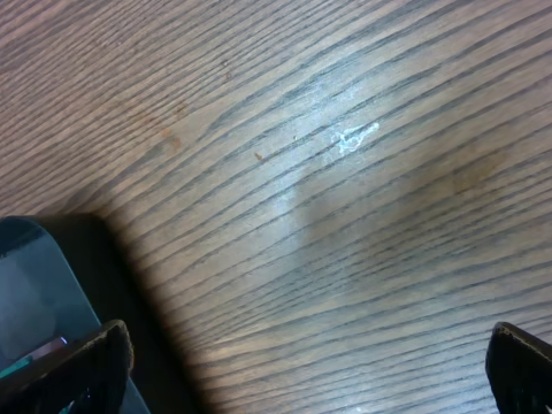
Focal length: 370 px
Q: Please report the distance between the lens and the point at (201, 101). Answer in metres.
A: 0.202 metres
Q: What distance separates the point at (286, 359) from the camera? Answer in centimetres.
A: 21.8 centimetres
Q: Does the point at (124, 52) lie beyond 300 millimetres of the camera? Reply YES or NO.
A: NO
